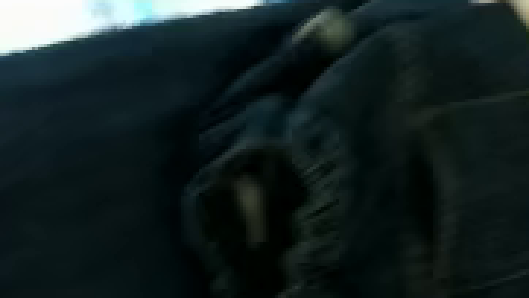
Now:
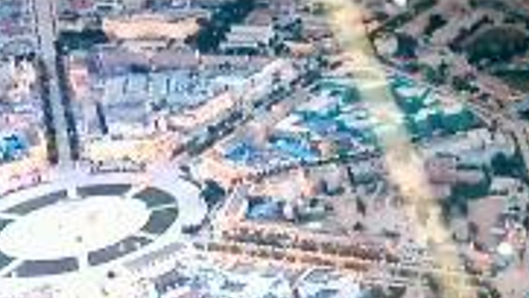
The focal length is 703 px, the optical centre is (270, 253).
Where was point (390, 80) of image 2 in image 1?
out of view
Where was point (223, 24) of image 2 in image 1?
out of view
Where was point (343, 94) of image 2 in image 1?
out of view
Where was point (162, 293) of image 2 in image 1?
out of view
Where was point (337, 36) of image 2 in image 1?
out of view
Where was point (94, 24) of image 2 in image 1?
out of view
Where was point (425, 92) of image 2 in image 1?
out of view
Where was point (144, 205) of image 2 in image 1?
out of view
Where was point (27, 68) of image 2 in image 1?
out of view
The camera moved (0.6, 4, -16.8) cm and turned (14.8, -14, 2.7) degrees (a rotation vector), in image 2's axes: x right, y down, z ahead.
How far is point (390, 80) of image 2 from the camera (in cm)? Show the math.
Same point in image 1: out of view, so can't triangulate
Estimated depth ≈ 68.5 cm
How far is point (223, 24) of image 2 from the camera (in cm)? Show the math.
Same point in image 1: out of view, so can't triangulate
Estimated depth ≈ 63.1 cm
